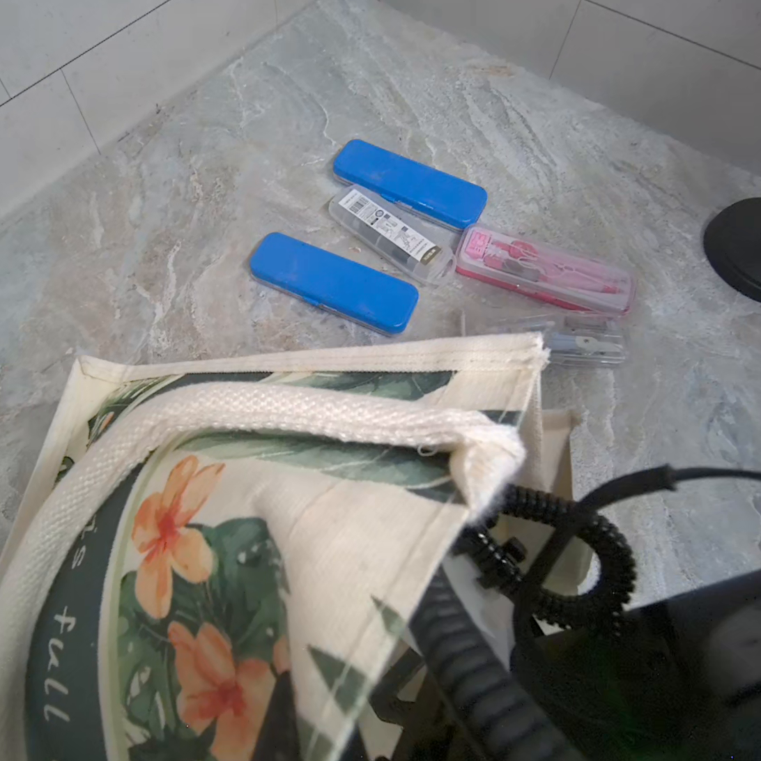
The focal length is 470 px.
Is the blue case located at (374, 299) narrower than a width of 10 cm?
Yep
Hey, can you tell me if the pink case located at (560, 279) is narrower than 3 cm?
Nope
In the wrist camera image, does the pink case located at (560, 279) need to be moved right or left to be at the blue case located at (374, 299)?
Left
